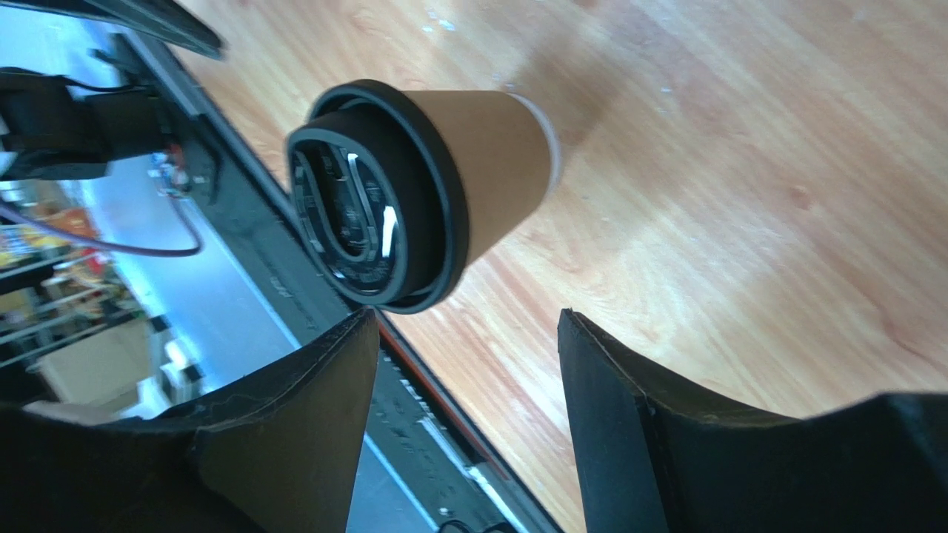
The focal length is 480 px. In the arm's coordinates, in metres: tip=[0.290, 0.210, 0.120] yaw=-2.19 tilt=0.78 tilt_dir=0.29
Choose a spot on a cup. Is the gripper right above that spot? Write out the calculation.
Cup: at (484, 158)
Where the gripper would land: (609, 223)
Gap right in the image ≈ -0.022 m
Gap up in the image ≈ 0.040 m
Image right, in the arm's axes = (cos(yaw), sin(yaw)) = (cos(-2.19), sin(-2.19)) = (-0.580, -0.814)
Image up, in the arm's axes = (-sin(yaw), cos(yaw)) = (0.814, -0.580)
Move = gap right * image right + gap up * image up = -0.022 * (-0.580, -0.814) + 0.040 * (0.814, -0.580) = (0.045, -0.005) m
New position = tip + move = (0.290, 0.210) + (0.045, -0.005) = (0.335, 0.205) m
Distance to move = sqrt(0.045^2 + (-0.005)^2) = 0.045 m
Lined up (within 0.02 m)? 0.045 >= 0.02, so no
